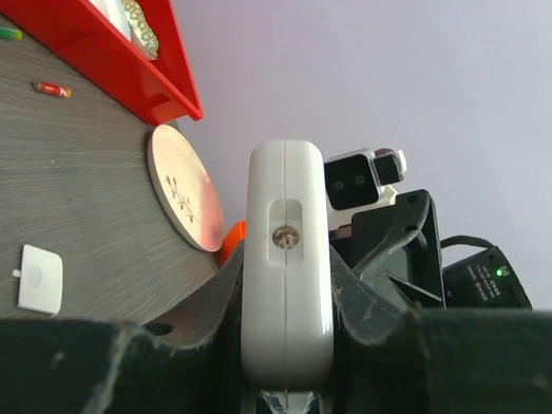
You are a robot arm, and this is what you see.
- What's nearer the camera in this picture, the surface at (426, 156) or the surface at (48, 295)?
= surface at (48, 295)
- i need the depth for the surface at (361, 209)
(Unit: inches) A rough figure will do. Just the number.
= 13
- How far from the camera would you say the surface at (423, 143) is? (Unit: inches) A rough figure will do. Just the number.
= 28
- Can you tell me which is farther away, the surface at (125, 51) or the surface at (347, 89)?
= surface at (347, 89)
